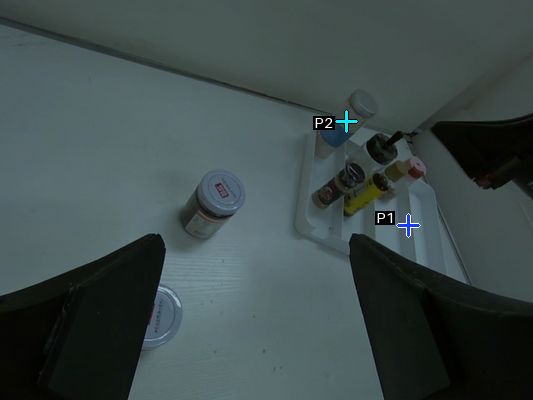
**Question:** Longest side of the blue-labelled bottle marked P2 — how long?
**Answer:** 148mm.

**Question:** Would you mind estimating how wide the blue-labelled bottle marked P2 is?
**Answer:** 54mm.

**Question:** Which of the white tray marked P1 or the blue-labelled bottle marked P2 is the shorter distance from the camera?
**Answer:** The blue-labelled bottle.

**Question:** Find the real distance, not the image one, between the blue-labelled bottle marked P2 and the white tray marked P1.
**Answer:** 274mm.

